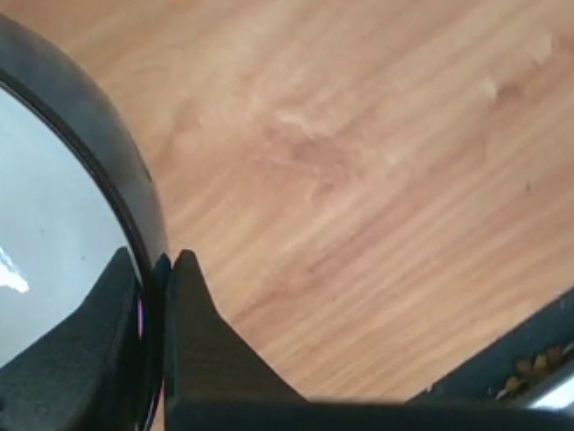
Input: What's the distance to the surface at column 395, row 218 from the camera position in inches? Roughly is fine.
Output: 13
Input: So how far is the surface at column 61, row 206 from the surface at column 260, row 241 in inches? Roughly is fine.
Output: 7
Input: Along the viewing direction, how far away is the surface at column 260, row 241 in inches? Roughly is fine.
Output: 12
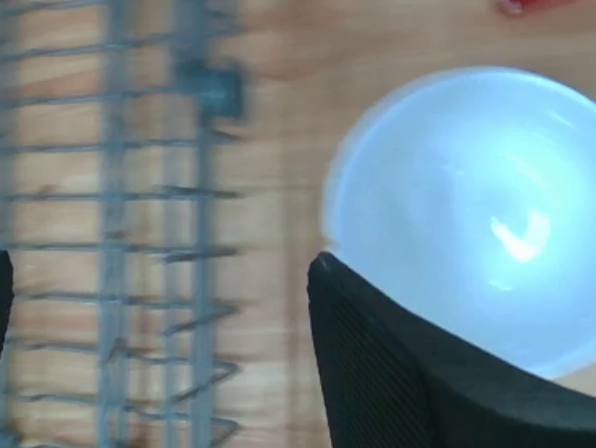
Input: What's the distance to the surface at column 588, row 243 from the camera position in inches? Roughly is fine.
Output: 11
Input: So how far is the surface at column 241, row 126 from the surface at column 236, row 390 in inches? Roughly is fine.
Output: 5
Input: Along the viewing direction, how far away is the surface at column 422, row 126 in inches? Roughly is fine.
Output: 12
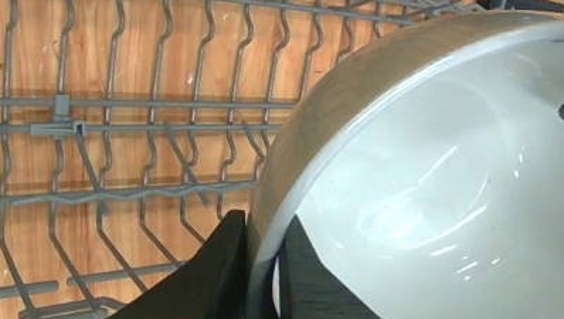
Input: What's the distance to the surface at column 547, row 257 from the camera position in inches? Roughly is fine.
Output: 7
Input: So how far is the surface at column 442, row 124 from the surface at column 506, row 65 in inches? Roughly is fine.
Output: 1
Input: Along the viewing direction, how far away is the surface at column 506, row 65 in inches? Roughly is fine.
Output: 6
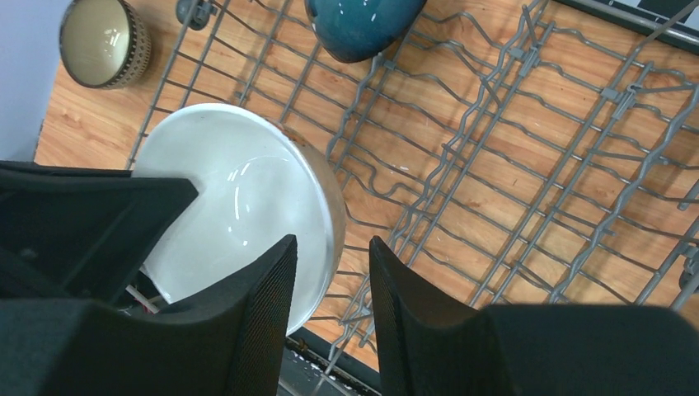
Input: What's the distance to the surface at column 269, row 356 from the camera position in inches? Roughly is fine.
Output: 4
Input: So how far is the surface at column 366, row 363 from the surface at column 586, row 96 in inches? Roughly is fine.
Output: 13
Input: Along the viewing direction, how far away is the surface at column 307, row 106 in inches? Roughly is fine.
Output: 15
